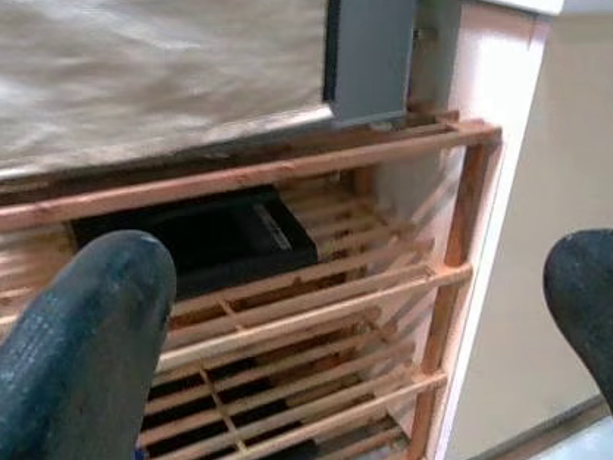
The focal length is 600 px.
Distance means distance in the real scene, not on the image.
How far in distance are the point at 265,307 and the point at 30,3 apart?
1.276 ft

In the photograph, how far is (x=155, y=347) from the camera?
9.7 centimetres

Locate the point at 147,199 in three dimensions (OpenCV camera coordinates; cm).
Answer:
(-13.0, -2.5, 48.7)

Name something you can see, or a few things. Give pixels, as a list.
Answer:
- black flat box [202,238]

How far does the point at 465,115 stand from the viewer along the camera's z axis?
69.8cm

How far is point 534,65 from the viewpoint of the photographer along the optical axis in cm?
60.2

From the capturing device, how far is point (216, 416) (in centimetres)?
76.0

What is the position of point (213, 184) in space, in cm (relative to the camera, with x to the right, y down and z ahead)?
(-7.9, -3.9, 50.6)

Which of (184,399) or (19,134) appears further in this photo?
(184,399)

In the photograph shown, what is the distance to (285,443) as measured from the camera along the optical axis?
0.756 m

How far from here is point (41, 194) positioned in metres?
0.463

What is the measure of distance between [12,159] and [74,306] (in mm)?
406

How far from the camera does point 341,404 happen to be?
0.830 m

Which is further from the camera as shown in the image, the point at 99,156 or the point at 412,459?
the point at 412,459

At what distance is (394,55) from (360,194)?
0.331 m

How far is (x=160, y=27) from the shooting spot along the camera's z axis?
0.435 metres

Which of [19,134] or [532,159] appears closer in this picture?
[19,134]

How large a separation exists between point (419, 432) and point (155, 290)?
856 millimetres
